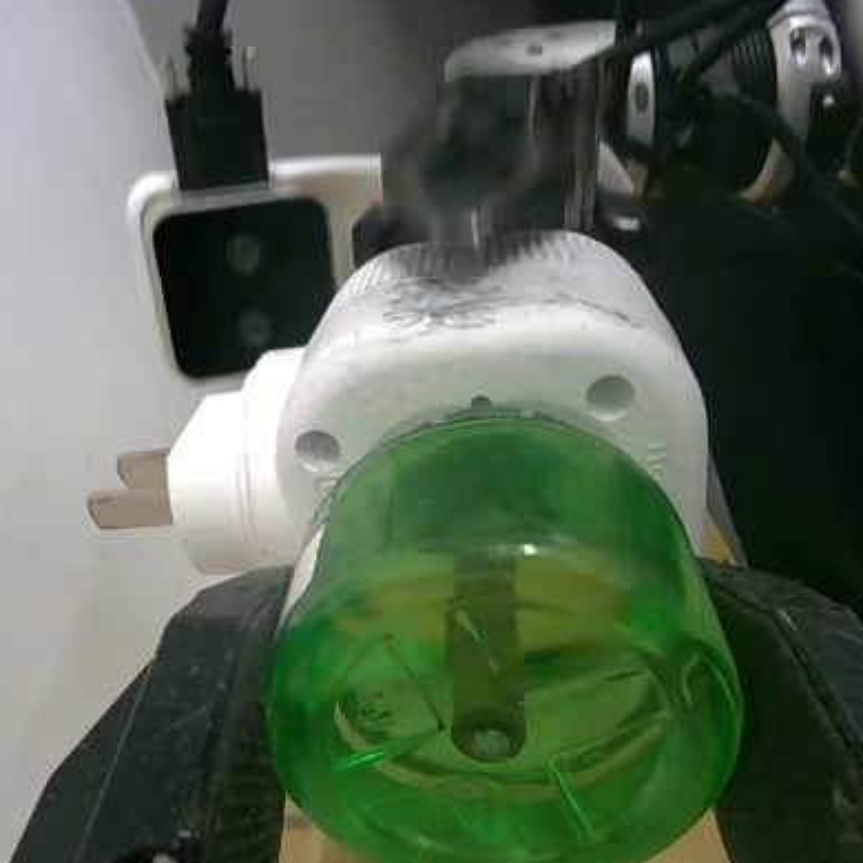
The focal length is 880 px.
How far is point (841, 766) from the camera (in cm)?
6.2
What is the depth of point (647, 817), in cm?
7.8
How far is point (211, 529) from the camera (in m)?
0.12
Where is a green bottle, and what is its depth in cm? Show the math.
Location: (510, 702)
Endpoints: (275, 653), (726, 653)
Apparent size = 726 - 275 = 451 px
True size ≈ 3.7 cm
Depth = focal length * true size / apparent size = 880 * 3.7 / 451 = 7.2 cm
